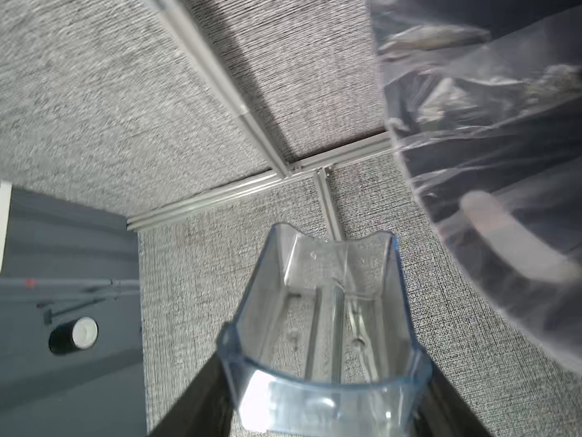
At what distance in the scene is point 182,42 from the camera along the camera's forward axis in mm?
332

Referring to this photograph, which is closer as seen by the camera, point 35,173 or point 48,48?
point 48,48

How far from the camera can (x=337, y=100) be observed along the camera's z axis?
57.1 centimetres

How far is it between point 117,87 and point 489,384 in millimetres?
854

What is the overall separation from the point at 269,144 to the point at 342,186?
25.6 cm

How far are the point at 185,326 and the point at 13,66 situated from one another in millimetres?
612

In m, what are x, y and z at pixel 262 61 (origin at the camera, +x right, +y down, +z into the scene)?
(-0.044, -0.236, 0.443)

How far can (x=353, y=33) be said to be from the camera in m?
0.43

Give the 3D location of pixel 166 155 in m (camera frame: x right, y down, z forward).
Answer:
(-0.253, -0.123, 0.599)

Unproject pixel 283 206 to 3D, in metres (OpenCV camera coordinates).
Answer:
(-0.017, -0.033, 0.783)

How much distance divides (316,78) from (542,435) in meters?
0.79

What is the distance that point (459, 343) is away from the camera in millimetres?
602

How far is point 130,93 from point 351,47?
1.165 ft

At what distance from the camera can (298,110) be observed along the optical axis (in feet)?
1.89

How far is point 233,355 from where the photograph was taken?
0.08 metres

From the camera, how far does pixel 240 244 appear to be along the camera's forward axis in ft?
2.61

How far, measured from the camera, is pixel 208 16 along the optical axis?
0.36 meters

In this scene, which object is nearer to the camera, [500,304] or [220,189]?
[500,304]

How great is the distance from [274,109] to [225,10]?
214 millimetres

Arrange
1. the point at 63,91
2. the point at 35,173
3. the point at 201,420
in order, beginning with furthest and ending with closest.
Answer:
the point at 35,173
the point at 63,91
the point at 201,420

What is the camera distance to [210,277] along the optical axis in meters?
0.80

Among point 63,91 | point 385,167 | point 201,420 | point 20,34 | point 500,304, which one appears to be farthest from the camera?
point 385,167

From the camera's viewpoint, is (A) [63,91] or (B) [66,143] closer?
(A) [63,91]
